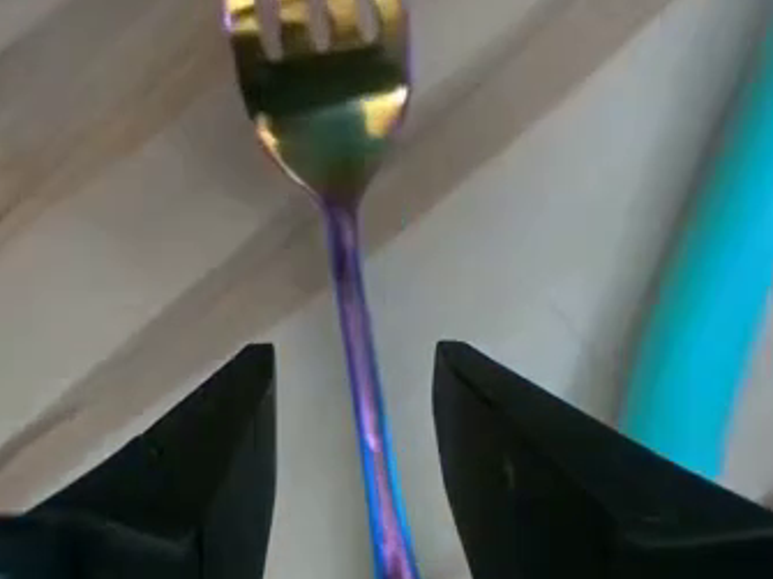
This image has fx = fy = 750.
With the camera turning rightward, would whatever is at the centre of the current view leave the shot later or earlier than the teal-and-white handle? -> earlier
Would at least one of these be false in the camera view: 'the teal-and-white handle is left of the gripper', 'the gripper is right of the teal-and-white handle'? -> yes
